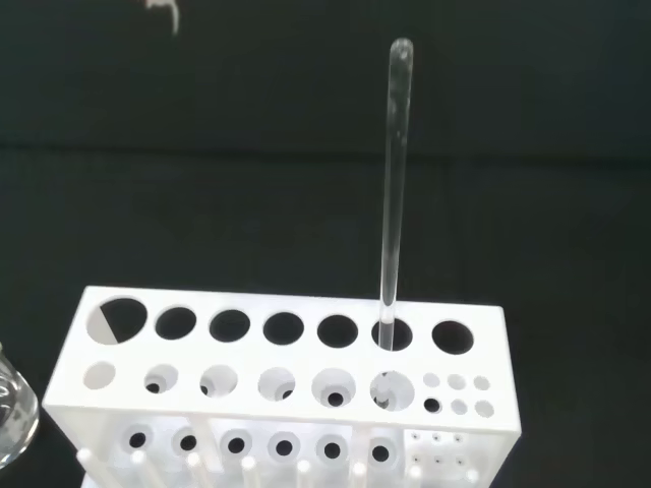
Query: Which is closer to the camera if you compare the spot at 297,262 and the spot at 216,310?
Result: The spot at 216,310, it seems.
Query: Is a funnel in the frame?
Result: no
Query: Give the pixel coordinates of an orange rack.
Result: This photo doesn't show any orange rack.
